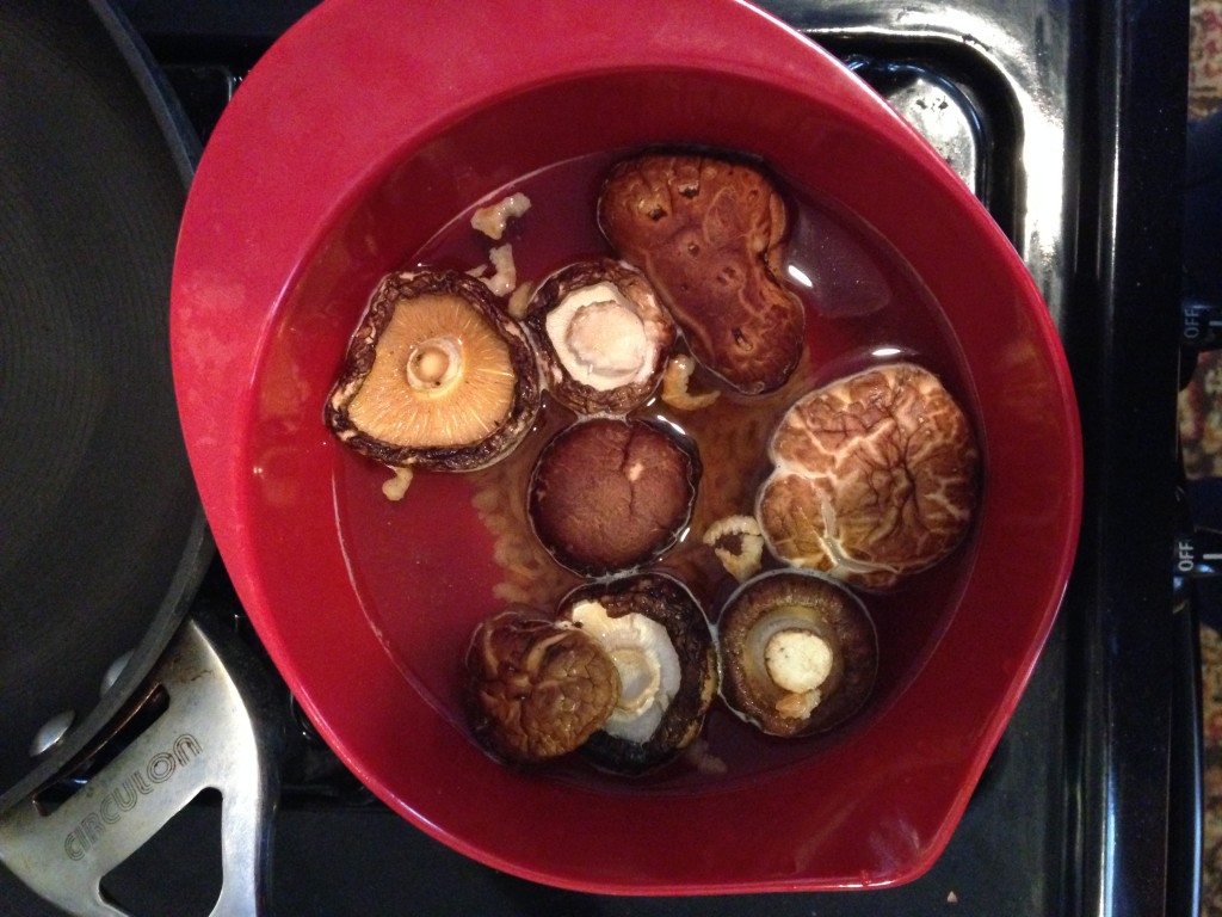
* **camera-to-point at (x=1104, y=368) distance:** 29.7 centimeters
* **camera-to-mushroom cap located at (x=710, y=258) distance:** 31.4 centimeters
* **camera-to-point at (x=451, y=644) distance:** 34.6 centimeters
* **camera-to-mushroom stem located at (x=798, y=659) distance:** 31.7 centimeters
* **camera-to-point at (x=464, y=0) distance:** 25.6 centimeters
